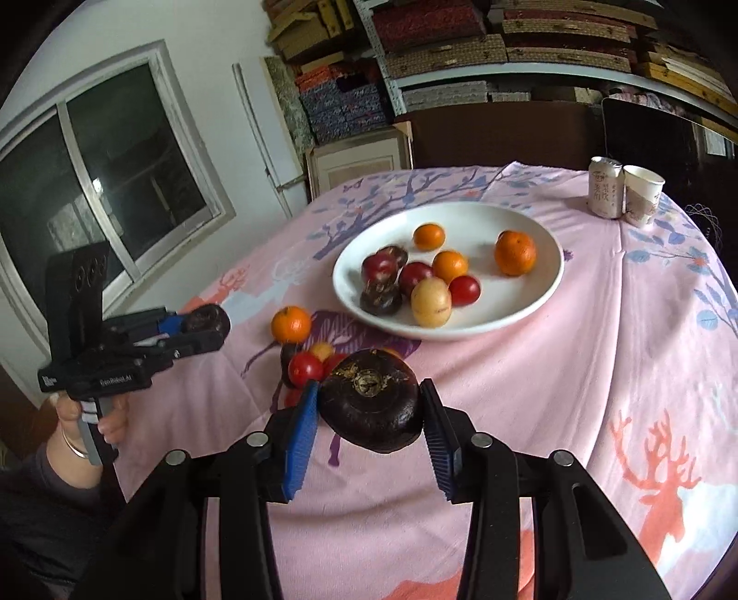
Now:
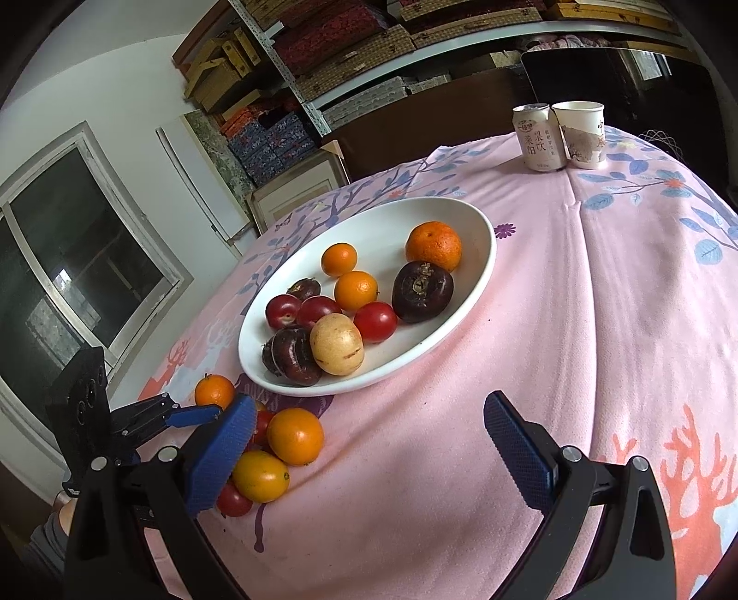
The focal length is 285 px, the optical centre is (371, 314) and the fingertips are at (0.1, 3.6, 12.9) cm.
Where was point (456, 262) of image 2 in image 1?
[530, 268]
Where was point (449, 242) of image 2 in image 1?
[530, 251]
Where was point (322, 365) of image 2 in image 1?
[416, 314]
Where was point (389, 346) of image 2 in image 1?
[470, 314]
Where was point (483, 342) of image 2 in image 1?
[542, 329]
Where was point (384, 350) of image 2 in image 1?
[466, 315]
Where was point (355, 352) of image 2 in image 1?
[445, 309]
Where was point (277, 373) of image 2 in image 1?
[373, 314]
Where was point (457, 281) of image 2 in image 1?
[529, 282]
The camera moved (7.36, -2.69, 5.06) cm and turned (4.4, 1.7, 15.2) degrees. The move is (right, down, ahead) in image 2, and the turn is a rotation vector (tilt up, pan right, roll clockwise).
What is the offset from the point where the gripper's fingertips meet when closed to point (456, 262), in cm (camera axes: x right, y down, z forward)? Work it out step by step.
In image 1: (530, 268)
Lens distortion: too large to triangulate
Depth by eye ≈ 21.1 cm
Right of the camera ≈ 6.6 cm
Down from the camera ≈ -4.1 cm
Offset = (right, down, depth) - fingertips = (6.6, -4.1, 21.1) - (0.1, 3.6, 12.9) = (6.5, -7.7, 8.2) cm
Between the fingers? no
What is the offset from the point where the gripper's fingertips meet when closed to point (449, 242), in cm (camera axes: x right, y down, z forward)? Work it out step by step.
In image 1: (530, 251)
Lens distortion: too large to triangulate
Depth by eye ≈ 20.5 cm
Right of the camera ≈ 5.9 cm
Down from the camera ≈ -5.5 cm
Offset = (right, down, depth) - fingertips = (5.9, -5.5, 20.5) - (0.1, 3.6, 12.9) = (5.8, -9.1, 7.6) cm
Between the fingers? no
